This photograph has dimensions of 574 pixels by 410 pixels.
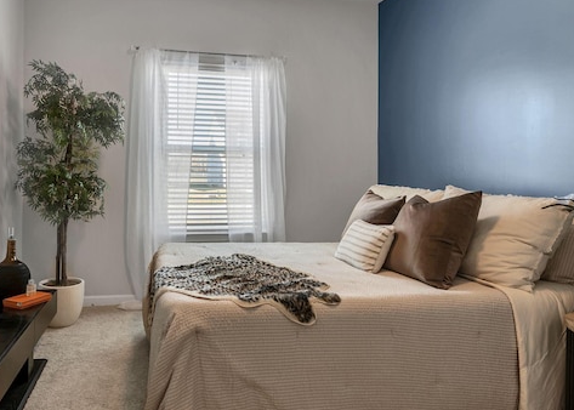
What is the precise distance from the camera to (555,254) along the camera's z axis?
2.49 meters

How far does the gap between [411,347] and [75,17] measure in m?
3.72

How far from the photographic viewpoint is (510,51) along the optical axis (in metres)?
3.18

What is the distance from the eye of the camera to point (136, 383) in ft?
8.81

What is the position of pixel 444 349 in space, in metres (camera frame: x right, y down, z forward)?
(0.67, 0.61, 2.18)

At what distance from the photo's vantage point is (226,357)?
194cm

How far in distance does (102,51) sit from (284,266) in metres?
2.60

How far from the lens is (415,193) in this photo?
346 centimetres

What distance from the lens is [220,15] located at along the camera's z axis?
14.4 feet

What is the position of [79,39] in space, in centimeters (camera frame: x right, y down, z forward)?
(-177, -141, 409)

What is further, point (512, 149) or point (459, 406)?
point (512, 149)

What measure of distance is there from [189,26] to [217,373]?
11.0 ft

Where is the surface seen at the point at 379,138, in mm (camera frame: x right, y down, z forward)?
(892, -646, 4885)

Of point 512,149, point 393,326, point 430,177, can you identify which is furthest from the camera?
point 430,177

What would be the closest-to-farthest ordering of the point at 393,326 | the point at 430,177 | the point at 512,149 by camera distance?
the point at 393,326 < the point at 512,149 < the point at 430,177

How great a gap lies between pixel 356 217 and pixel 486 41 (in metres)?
1.46

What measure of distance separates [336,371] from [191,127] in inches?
112

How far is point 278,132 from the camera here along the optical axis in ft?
14.7

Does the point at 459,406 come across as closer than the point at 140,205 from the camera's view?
Yes

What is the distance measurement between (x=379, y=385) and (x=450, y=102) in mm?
2408

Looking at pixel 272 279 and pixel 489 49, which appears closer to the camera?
pixel 272 279

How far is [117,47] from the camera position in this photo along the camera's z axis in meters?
4.17

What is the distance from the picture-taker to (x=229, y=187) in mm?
4446
